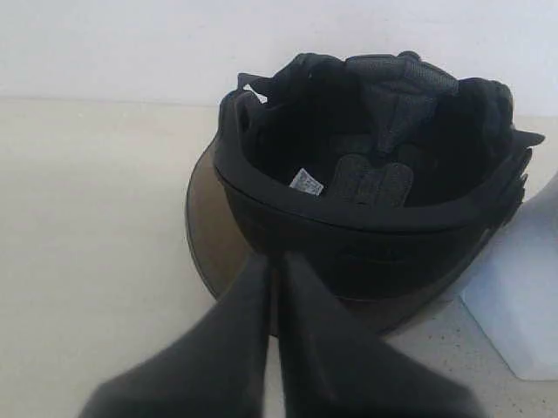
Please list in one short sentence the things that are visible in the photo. The photo shows an upturned black helmet with a padded lining, a translucent whitish object at the right edge, a pale surface, a light wall and a blurred dark shape in the foreground.
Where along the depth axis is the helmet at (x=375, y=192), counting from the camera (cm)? The z-distance from the camera to the helmet at (x=375, y=192) is 42.2 centimeters.
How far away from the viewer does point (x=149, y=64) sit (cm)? Looking through the camera, point (x=149, y=64) is about 63.6 centimeters away.
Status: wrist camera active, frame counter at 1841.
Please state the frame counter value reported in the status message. Frame 1841
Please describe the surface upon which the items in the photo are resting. The items are resting on a pale, smooth, light-coloured surface.
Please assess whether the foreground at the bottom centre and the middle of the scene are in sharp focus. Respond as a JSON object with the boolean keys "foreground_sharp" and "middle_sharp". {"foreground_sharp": false, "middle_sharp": true}
